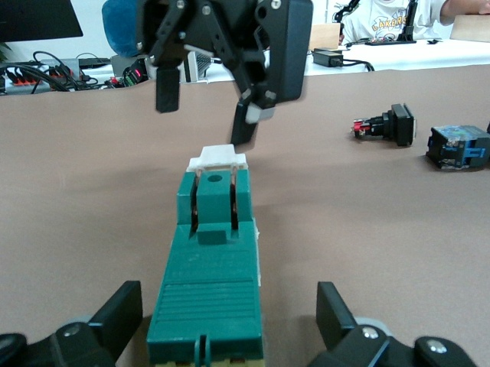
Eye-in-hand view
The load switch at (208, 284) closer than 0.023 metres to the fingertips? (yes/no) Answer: no
